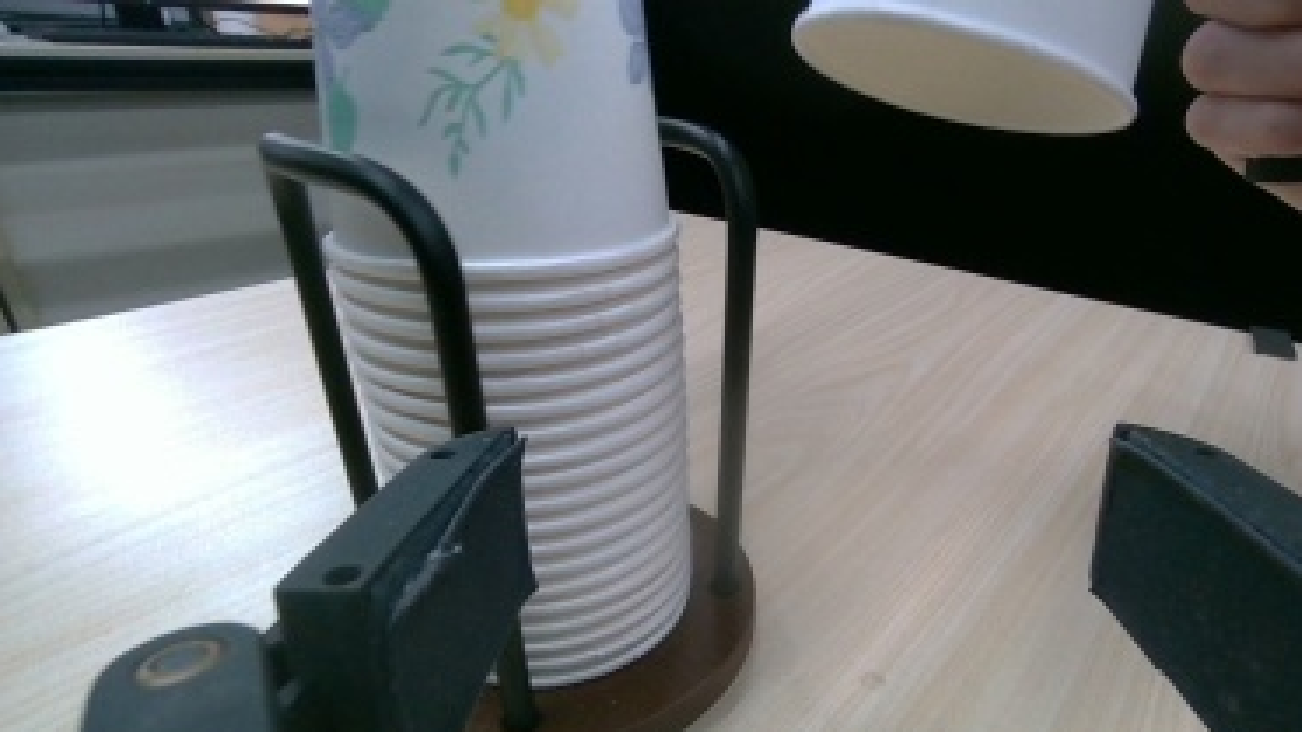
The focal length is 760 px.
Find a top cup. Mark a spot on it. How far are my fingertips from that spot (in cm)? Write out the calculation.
Where the fingertips would meet: pixel (803, 471), depth ≈ 11.4 cm
Top cup: pixel (488, 96), depth ≈ 12.5 cm
Ahead = object depth − fingertip depth = 12.5 − 11.4 = 1.1 cm
Right of the fingertips ≈ -5.1 cm
Down from the fingertips ≈ -6.1 cm
Distance = √(ahead² + right² + down²) = √(1.1² + (-5.1)² + (-6.1)²) = 8.0 cm
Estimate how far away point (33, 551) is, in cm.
23.1
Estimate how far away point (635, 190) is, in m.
0.15
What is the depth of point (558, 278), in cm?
13.7
